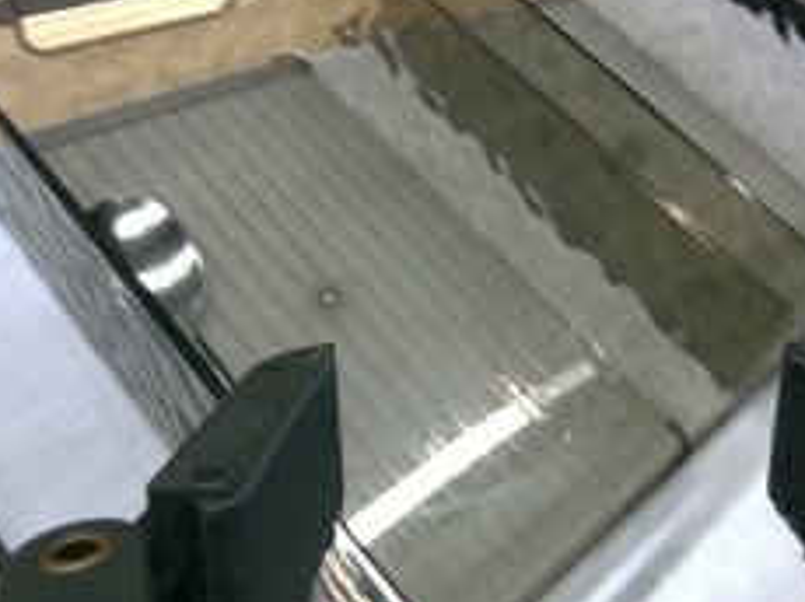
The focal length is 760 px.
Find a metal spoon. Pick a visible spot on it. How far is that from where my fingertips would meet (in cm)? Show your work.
Where the fingertips would meet: at (564, 394), depth ≈ 11.4 cm
Metal spoon: at (152, 250), depth ≈ 24.7 cm
Ahead = object depth - fingertip depth = 24.7 - 11.4 = 13.3 cm
Right of the fingertips ≈ -12.3 cm
Down from the fingertips ≈ -3.8 cm
Total distance = √(ahead² + right² + down²) = √(13.3² + (-12.3)² + (-3.8)²) = 18.5 cm
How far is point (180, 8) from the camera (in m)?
0.30
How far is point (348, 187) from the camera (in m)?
0.32
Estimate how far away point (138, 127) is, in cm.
30.6
